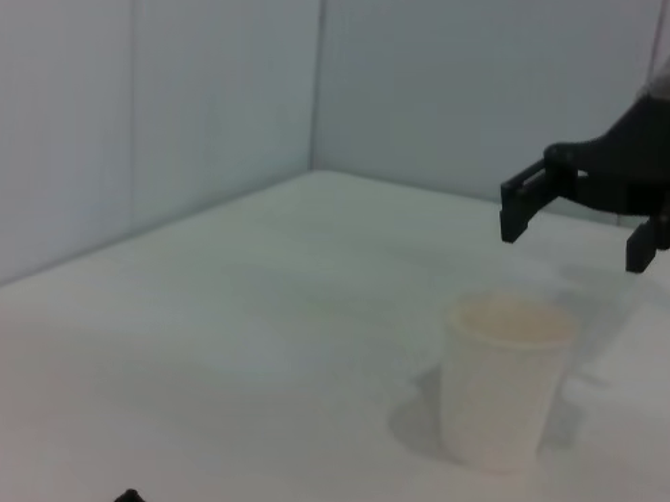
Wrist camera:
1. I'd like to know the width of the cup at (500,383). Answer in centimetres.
5.9 cm
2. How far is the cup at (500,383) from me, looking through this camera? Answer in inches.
16.7 in
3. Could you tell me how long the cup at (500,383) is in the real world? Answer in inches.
4.0 in
